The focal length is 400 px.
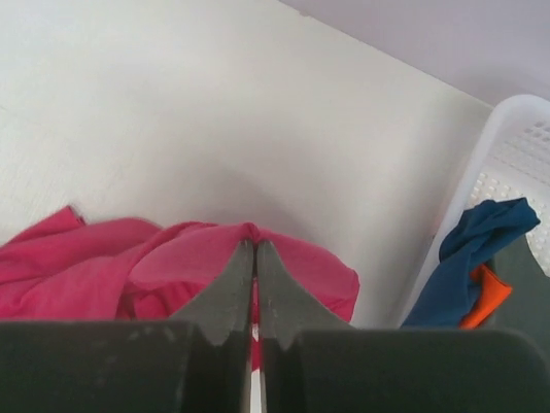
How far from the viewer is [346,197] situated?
1.535ft

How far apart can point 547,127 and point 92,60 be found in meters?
0.489

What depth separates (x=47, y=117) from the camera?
44.4 cm

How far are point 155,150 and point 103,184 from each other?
69 millimetres

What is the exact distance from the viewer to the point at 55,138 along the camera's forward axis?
17.42 inches

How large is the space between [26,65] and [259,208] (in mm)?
314

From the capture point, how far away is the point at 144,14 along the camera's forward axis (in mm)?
464

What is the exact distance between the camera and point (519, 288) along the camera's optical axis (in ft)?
1.434

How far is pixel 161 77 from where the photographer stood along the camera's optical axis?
0.460 metres

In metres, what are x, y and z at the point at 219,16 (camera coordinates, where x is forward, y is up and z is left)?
(0.472, 0.223, 0.065)

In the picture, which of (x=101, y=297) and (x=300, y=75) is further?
(x=300, y=75)

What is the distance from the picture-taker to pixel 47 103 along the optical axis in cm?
44.5

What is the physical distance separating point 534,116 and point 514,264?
0.154 m

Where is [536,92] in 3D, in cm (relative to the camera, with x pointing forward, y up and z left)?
(44.0, 12.2, -27.9)

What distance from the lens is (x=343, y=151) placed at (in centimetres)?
47.2

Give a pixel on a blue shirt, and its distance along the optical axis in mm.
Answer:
(477, 247), 338 mm

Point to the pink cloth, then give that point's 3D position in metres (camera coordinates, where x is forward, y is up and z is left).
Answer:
[80,268], at (0.399, -0.063, 0.198)

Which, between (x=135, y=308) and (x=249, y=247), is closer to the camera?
(x=249, y=247)
